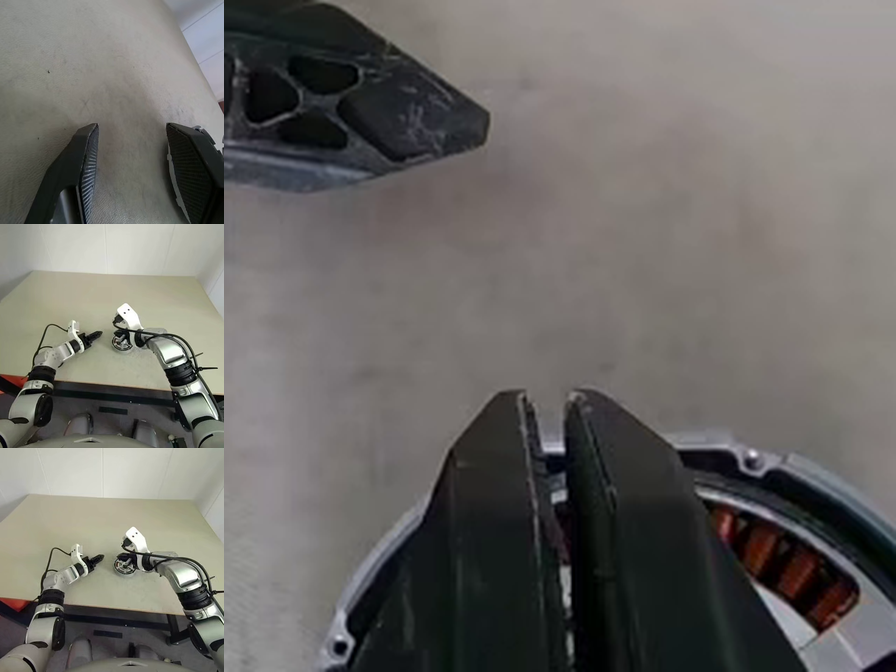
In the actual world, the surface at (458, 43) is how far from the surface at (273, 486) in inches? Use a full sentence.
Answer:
The surface at (458, 43) and the surface at (273, 486) sit about 3.7 inches from each other.
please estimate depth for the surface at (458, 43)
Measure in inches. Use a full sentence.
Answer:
The surface at (458, 43) sits 8.4 inches from the camera.
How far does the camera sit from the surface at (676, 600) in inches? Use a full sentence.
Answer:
From the viewpoint of this photo, the surface at (676, 600) is 2.9 inches away.
